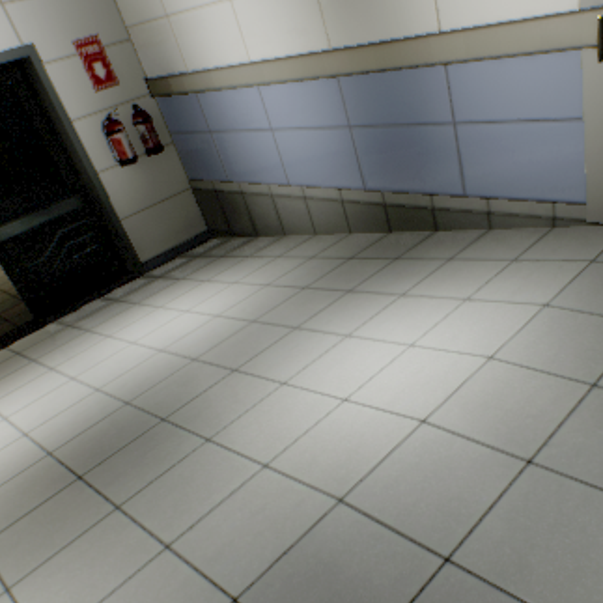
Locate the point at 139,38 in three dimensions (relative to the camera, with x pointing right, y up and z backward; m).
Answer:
(-1.51, 2.50, -6.48)

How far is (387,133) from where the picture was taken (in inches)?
179

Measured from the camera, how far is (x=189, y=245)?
23.8 ft

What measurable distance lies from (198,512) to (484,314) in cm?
171

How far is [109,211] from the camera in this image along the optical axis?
6636mm

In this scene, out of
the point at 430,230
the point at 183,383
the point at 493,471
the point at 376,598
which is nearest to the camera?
the point at 376,598

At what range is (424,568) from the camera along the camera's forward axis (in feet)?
5.78

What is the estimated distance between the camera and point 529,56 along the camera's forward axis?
136 inches

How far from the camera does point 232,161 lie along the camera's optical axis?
6.32 meters

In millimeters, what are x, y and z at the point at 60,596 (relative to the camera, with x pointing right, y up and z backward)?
(-900, -1127, -2287)

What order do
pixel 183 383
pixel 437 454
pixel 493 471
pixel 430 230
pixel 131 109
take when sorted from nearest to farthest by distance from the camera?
pixel 493 471
pixel 437 454
pixel 183 383
pixel 430 230
pixel 131 109

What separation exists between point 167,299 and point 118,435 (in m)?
2.37

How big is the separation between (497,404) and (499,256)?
1.57 metres

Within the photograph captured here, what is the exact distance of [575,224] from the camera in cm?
365

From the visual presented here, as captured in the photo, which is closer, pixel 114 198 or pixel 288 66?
pixel 288 66

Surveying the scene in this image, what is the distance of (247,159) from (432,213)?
2248 mm

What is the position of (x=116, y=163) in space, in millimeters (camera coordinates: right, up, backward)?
(-1819, 1350, -6655)

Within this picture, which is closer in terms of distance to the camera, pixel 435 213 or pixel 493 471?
pixel 493 471

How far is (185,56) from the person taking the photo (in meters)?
6.03

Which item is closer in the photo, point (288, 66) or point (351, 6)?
point (351, 6)

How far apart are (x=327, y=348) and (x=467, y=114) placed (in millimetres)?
1820

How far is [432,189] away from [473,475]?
284 centimetres

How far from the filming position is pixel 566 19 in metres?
3.15
